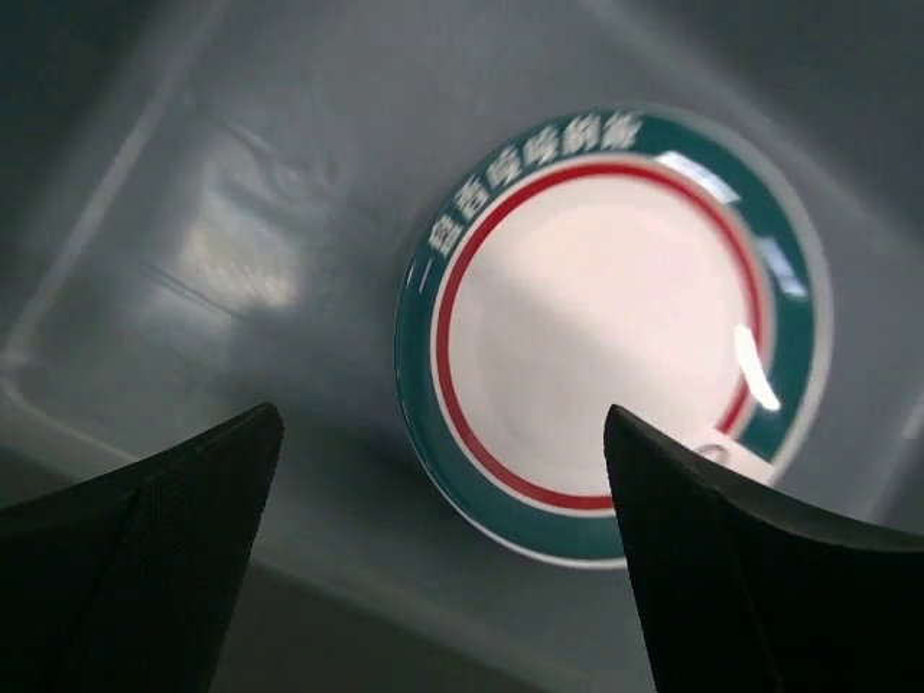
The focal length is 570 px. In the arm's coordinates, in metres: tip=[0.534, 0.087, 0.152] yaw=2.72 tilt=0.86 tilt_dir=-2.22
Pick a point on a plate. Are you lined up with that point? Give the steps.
Plate: pixel (624, 259)
Where the gripper would land if lowered straight down: (383, 373)
Error right in the picture: about 0.102 m
Error up in the picture: about 0.053 m
Picture right, in the arm's axes = (cos(yaw), sin(yaw)) = (cos(2.72), sin(2.72)) = (-0.912, 0.409)
Picture up, in the arm's axes = (-sin(yaw), cos(yaw)) = (-0.409, -0.912)
Move = error right * picture right + error up * picture up = 0.102 * (-0.912, 0.409) + 0.053 * (-0.409, -0.912) = (-0.115, -0.007) m
Goal = tip + move = (0.534, 0.087) + (-0.115, -0.007) = (0.419, 0.080) m
Distance to move = sqrt((-0.115)^2 + (-0.007)^2) = 0.115 m
Lined up (within 0.02 m)? 0.115 >= 0.02, so no
